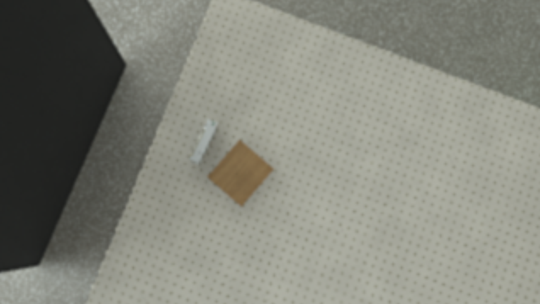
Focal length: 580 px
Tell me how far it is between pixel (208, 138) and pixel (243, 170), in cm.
8.0 cm
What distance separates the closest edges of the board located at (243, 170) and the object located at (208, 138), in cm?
2.3 cm
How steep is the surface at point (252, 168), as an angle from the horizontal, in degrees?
1°
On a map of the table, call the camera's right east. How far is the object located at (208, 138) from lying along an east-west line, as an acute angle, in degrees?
65°
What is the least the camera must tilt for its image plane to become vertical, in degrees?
81°
